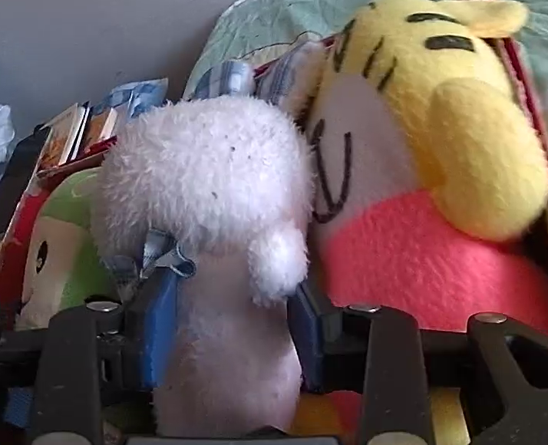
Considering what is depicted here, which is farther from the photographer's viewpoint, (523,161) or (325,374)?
(523,161)

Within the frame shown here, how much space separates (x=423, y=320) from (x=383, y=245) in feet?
0.09

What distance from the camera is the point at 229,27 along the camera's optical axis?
635mm

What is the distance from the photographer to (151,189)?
167 mm

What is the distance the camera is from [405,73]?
0.539 ft

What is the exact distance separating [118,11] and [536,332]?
2.419 ft

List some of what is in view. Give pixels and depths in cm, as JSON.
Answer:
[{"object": "bunny", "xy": [203, 166], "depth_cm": 16.5}]

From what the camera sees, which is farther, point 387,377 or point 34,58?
point 34,58

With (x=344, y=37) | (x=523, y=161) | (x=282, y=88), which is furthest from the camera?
(x=282, y=88)

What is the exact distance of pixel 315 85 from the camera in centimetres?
22.0

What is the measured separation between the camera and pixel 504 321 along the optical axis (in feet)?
0.30

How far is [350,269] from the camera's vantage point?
0.17 metres

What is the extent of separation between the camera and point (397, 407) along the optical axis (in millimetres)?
70

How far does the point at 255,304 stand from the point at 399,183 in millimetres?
56

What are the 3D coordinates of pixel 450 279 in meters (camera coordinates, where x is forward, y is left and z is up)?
(0.149, -0.047, -0.016)

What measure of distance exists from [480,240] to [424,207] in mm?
19

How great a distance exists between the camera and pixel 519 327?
0.09m

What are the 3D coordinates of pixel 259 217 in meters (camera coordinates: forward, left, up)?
(0.167, 0.004, 0.001)
